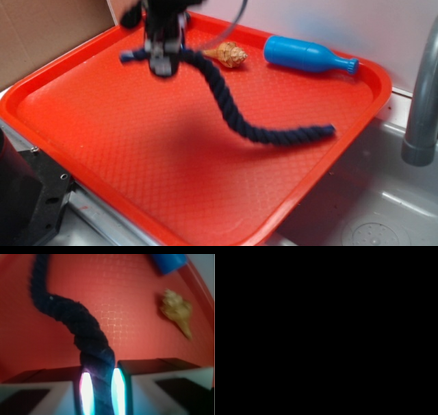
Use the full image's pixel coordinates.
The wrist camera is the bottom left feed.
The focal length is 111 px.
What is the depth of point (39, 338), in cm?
12.8
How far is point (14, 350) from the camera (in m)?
0.126
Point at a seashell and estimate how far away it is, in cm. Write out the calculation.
Location: (177, 310)
Endpoints: (172, 320), (189, 303)
Size in pixels = sqrt((189 - 172)^2 + (320 - 303)^2) = 24 px
Physical size: about 2.7 cm
Distance = focal length * physical size / size in pixels = 111 * 2.7 / 24 = 12.5 cm
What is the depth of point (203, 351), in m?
0.160
